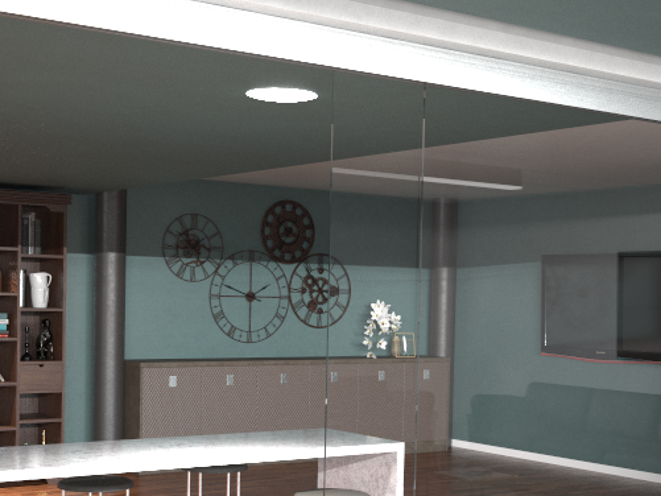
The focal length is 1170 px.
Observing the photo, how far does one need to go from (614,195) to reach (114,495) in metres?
5.06

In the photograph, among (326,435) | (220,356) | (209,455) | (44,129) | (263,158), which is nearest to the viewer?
(326,435)

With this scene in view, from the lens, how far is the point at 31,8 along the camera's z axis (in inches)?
94.1

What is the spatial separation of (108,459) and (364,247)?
76.0 inches

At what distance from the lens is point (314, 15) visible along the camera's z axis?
270 centimetres

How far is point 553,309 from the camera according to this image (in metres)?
3.25

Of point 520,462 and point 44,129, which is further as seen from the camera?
point 44,129

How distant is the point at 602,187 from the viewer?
3.37 m

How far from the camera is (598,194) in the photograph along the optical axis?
3359mm

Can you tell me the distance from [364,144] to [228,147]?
2823 mm

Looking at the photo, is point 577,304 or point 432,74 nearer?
point 432,74

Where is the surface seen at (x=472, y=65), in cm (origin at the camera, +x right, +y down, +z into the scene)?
(37, -47, 306)

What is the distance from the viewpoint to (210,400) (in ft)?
28.9

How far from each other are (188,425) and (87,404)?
29.7 inches

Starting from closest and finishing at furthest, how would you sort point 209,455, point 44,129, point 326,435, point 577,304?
point 326,435 → point 577,304 → point 209,455 → point 44,129

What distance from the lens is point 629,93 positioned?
3412 mm

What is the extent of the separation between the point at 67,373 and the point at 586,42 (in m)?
6.17

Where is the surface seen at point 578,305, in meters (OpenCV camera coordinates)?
(0.71, 0.16, 3.31)

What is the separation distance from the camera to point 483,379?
3.09m

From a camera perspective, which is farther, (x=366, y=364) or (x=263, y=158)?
(x=263, y=158)

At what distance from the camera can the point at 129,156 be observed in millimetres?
6146

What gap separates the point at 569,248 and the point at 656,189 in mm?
414

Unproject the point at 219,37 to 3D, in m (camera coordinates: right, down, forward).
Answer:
(-0.24, -0.46, 2.63)
